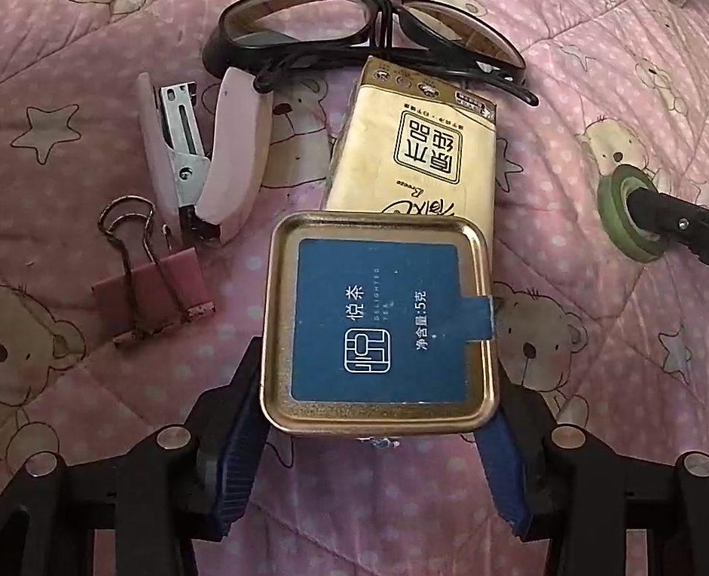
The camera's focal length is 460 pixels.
From where the picture was taken, the point at (524, 53) is about 0.216 metres away.
The point at (561, 78) sits 0.217 metres from the camera.
Comparing the point at (389, 461) and the point at (390, 225), the smaller distance from the camera belongs to the point at (390, 225).
The z-distance from the camera to the point at (295, 265) is 0.096 metres.
